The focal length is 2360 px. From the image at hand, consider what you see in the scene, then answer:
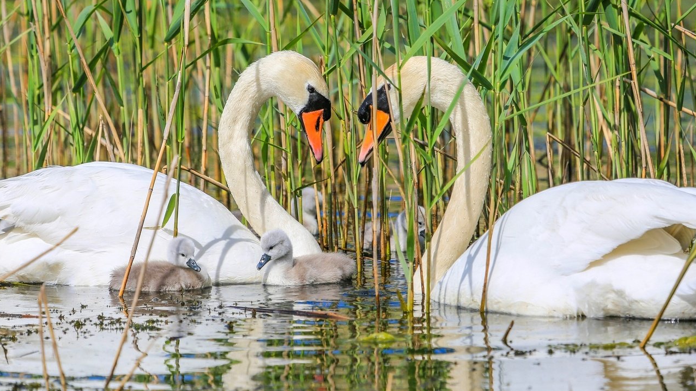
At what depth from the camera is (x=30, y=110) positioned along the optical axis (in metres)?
15.3

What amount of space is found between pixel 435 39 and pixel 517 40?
724 mm

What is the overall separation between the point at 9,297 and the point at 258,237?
2.93 meters

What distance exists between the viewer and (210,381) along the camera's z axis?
30.5 feet

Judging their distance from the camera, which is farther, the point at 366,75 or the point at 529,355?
the point at 366,75

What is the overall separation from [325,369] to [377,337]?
3.67ft

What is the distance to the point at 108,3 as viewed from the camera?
2278 cm

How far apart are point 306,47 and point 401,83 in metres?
23.9

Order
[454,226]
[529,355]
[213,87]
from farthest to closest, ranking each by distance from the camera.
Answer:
[213,87], [454,226], [529,355]

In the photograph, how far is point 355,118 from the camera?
48.7 ft

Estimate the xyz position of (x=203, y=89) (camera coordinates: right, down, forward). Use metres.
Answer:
(-1.33, -0.97, 21.65)

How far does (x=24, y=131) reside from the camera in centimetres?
1790

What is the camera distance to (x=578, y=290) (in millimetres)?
11463

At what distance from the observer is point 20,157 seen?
2207 cm

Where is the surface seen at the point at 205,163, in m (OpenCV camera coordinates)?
(-0.93, -0.21, 15.45)

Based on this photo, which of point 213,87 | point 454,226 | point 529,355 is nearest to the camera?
point 529,355

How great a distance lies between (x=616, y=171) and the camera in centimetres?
1385

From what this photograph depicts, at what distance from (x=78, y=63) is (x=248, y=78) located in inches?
175

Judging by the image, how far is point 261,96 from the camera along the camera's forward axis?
606 inches

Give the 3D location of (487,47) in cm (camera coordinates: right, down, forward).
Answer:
(65, -69, 1102)

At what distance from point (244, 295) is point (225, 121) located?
76.3 inches

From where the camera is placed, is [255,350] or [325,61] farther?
[325,61]

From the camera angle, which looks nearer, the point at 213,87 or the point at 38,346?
the point at 38,346
